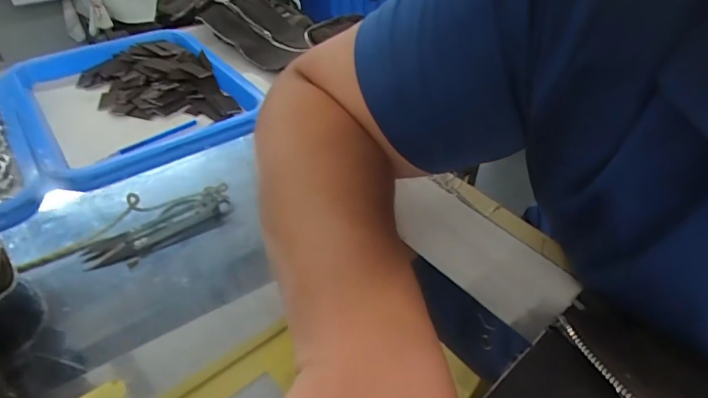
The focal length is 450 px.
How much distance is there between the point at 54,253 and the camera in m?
0.335

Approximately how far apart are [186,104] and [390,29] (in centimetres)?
32.3

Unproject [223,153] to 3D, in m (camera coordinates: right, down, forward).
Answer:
(-0.128, -0.045, 0.440)

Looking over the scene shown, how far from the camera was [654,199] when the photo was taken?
0.777 feet

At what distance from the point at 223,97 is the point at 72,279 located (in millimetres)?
288

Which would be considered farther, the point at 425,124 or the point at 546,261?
the point at 546,261

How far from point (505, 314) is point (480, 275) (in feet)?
0.126

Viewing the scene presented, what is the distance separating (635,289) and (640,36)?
16.2 cm

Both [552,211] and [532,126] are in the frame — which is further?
[552,211]

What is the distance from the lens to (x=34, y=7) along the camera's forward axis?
1.854m

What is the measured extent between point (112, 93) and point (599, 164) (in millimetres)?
530

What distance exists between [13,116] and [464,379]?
0.502 meters

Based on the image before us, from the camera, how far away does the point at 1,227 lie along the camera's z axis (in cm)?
35.6

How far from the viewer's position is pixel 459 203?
41.6 cm

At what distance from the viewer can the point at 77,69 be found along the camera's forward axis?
0.579 metres

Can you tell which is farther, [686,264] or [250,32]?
[250,32]

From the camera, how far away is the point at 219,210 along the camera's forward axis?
1.228 feet

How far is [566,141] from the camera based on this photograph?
24.1 cm

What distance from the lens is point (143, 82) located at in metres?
0.545

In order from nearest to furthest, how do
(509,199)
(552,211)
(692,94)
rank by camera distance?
(692,94) < (552,211) < (509,199)

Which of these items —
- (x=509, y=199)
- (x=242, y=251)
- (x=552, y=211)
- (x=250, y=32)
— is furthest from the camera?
(x=250, y=32)

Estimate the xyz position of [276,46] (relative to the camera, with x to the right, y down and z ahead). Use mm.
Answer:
(-110, -219, 635)

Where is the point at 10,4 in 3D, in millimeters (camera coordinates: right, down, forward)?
(-1376, -781, 1797)
